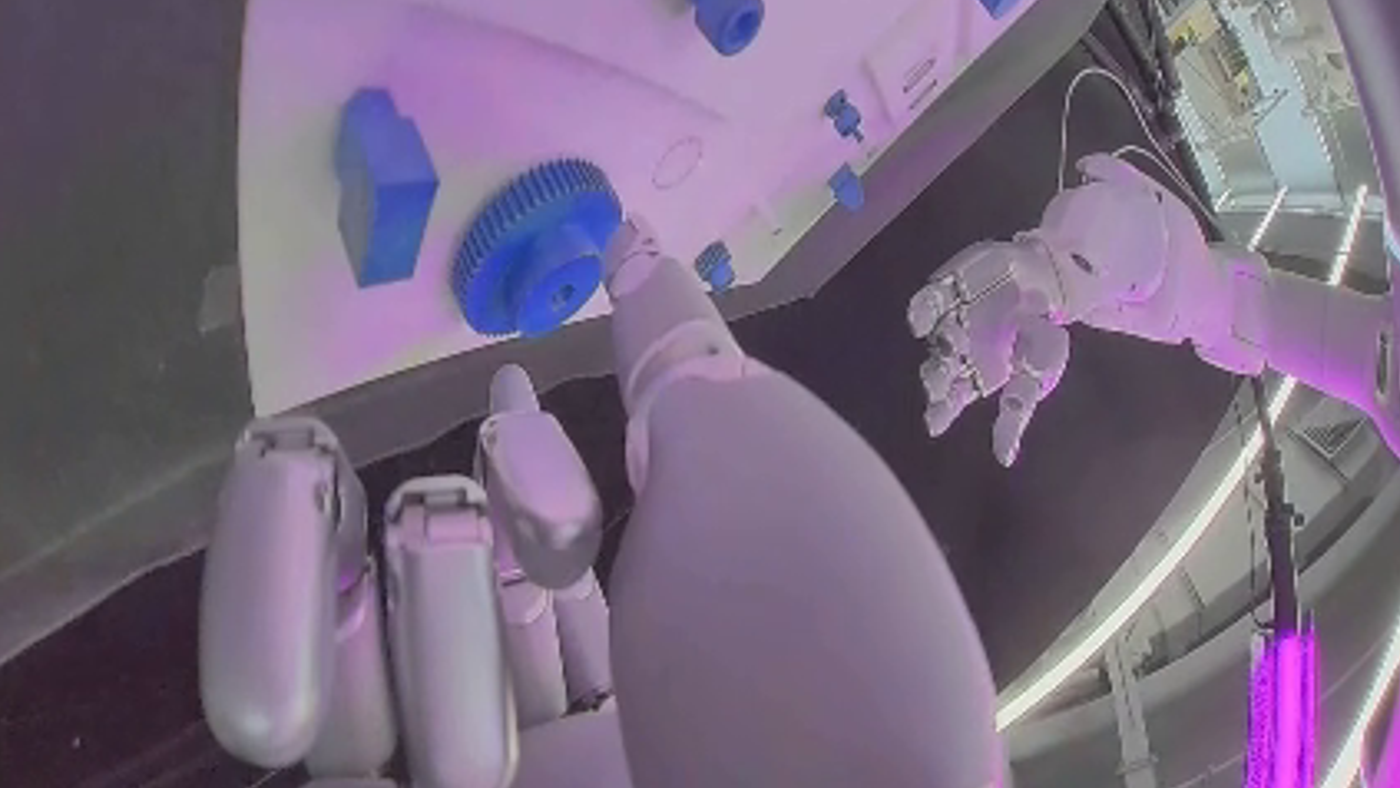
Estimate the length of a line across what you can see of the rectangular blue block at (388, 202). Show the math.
Physical span ≈ 3.1 cm
Opposite edges: (382, 90), (393, 281)
Apparent span = √((393 − 382)² + (281 − 90)²) = 191 px
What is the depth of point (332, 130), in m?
0.07
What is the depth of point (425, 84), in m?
0.07
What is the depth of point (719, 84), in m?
0.11
